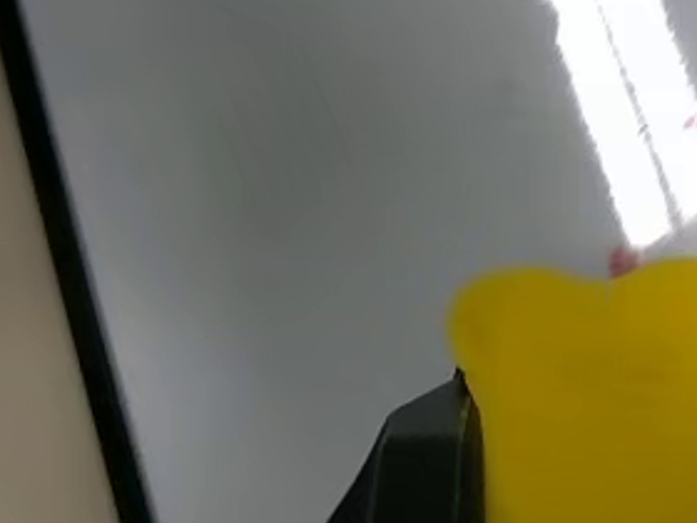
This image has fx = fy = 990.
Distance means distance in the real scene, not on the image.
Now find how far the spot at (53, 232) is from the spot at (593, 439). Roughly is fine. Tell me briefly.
Estimated: 81 millimetres.

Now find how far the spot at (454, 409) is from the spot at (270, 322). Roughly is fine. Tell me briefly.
Estimated: 41 millimetres.

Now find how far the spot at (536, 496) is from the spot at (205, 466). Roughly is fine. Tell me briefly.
Estimated: 52 millimetres.

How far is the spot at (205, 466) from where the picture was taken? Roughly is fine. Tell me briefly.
Close to 122 millimetres.

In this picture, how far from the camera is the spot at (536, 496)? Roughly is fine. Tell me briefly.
82 millimetres.

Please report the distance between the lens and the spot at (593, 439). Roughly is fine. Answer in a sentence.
I'd estimate 85 millimetres.

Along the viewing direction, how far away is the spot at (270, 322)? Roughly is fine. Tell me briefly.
About 124 millimetres from the camera.

